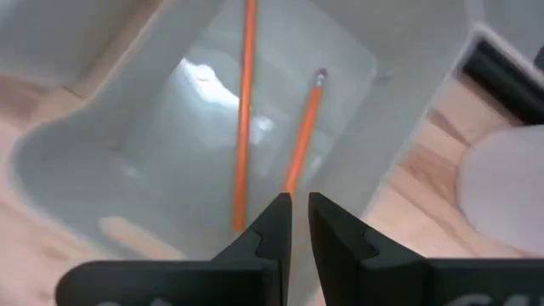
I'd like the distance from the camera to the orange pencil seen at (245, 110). Roughly 195 mm.
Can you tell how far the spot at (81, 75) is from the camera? Roughly 178 mm.
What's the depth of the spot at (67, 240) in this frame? Roughly 182 mm.
